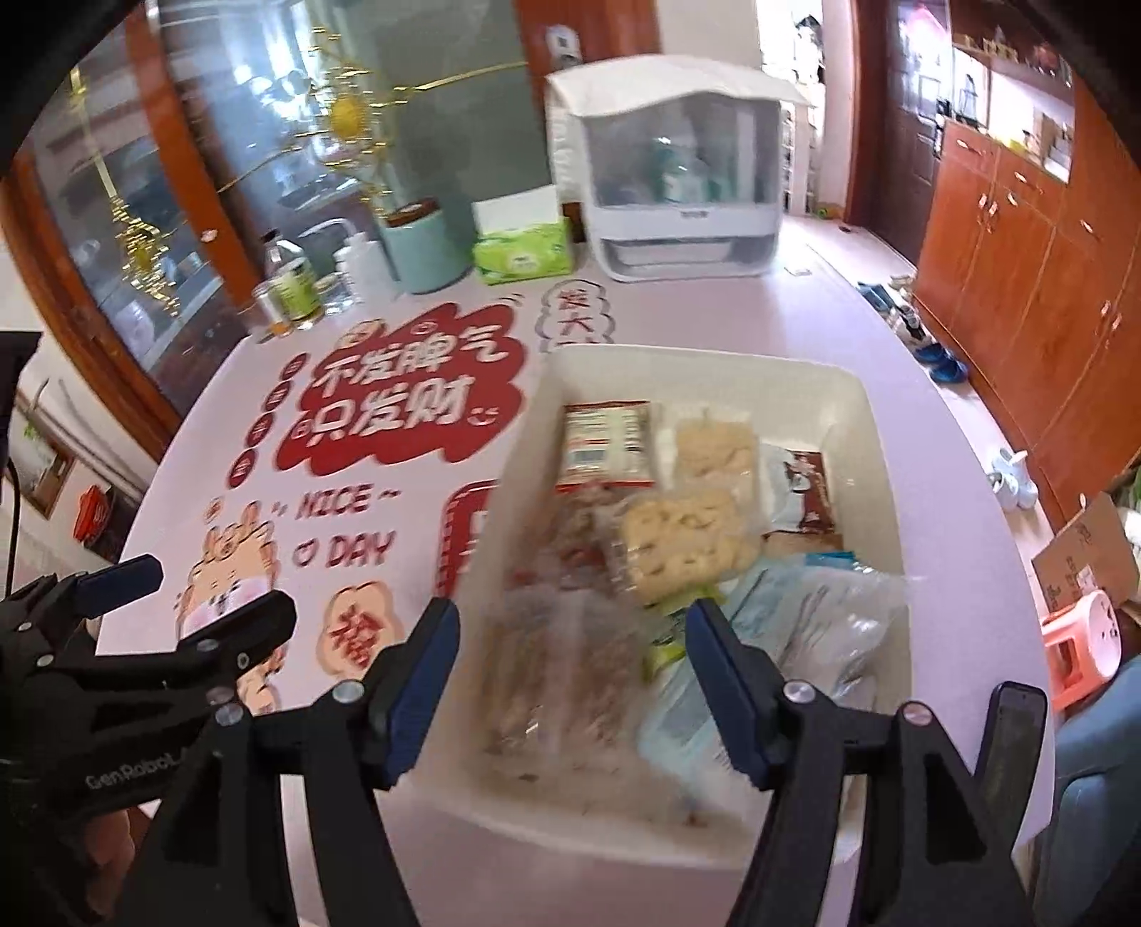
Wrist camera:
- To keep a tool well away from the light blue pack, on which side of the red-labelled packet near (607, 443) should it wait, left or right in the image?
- Left.
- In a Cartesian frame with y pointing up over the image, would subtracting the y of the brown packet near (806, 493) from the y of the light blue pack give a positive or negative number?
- Negative.
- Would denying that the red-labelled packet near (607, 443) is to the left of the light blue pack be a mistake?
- Yes.
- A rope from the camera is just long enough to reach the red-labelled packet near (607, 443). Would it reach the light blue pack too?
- Yes.
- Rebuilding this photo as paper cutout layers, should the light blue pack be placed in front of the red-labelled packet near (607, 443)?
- Yes.
